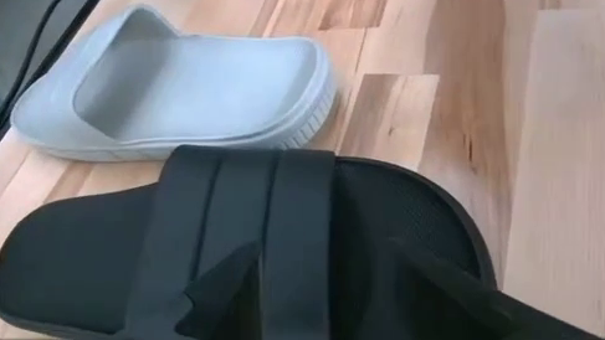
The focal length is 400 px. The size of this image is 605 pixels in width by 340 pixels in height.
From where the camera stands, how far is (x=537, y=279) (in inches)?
6.54

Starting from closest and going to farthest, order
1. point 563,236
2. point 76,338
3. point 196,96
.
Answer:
point 563,236
point 76,338
point 196,96

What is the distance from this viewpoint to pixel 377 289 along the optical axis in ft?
0.49

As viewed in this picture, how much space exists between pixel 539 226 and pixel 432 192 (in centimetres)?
5.2

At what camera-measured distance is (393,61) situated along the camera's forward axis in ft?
0.83

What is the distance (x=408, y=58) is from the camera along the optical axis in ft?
0.82

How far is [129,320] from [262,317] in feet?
0.16

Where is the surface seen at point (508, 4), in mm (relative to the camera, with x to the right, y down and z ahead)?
(124, -99, 249)

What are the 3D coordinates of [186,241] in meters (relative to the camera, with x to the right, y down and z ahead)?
(-0.044, 0.027, 0.151)

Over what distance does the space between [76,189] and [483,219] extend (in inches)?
10.52

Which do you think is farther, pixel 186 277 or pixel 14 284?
pixel 14 284

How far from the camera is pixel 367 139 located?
22.9 cm

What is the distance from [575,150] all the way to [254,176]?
14.9 centimetres

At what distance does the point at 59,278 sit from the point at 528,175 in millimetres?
242

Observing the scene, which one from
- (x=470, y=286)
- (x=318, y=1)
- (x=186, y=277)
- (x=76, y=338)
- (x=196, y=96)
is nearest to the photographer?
(x=470, y=286)

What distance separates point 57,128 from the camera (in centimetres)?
24.9

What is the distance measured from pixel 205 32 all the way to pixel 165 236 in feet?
0.76

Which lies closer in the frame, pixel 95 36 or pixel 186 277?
pixel 186 277

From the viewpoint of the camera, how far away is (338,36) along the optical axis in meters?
0.28

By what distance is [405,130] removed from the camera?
0.22 metres

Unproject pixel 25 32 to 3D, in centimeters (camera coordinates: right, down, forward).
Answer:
(-32.1, -15.9, 46.0)

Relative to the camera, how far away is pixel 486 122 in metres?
0.21

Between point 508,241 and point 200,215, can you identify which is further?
point 508,241
